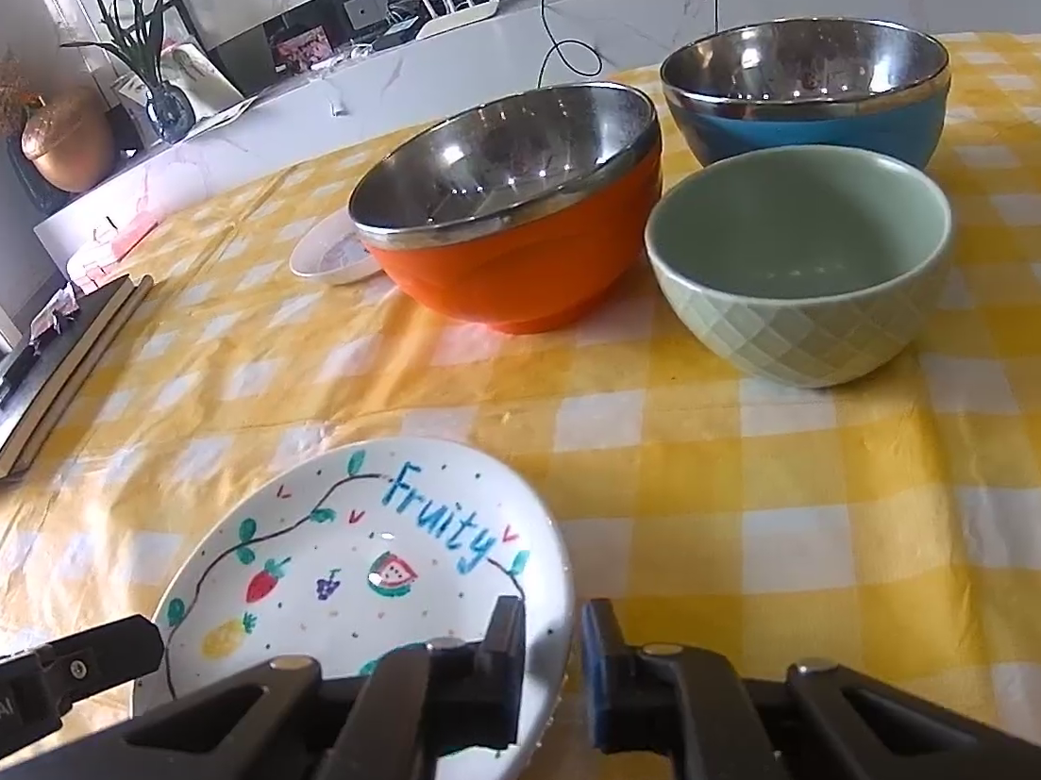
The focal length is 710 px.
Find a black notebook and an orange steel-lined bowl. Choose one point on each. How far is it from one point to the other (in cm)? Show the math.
Black notebook: at (48, 368), depth ≈ 39.9 cm
Orange steel-lined bowl: at (520, 273), depth ≈ 23.6 cm
Gap across the image ≈ 34.1 cm
Depth gap = 39.9 - 23.6 = 16.3 cm
Total distance = sqrt(gap across the image^2 + depth gap^2) = sqrt(34.1^2 + 16.3^2) = 37.8 cm
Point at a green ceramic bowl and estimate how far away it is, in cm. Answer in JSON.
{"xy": [794, 321], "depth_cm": 17.2}
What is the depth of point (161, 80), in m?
1.552
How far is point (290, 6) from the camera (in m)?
1.528
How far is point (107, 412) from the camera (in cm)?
36.9
